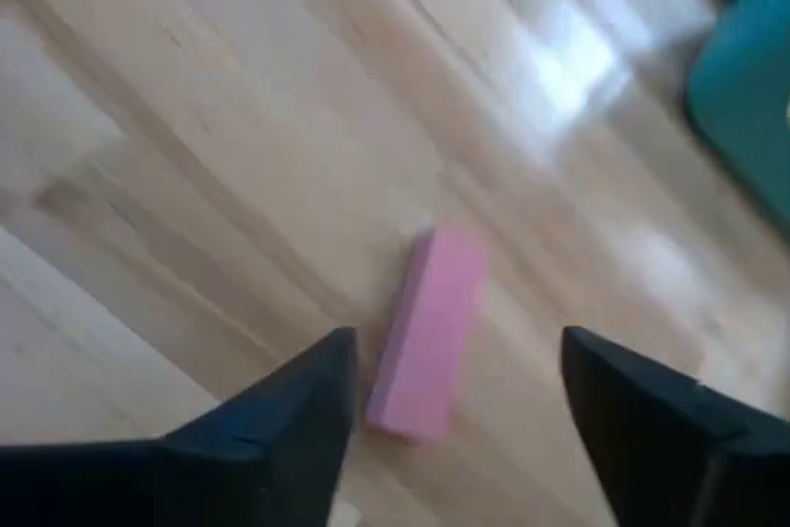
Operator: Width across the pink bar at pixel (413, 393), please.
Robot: 2.8 centimeters
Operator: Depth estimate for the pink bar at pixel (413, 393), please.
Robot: 16.7 centimeters
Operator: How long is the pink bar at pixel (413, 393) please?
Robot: 8.0 centimeters
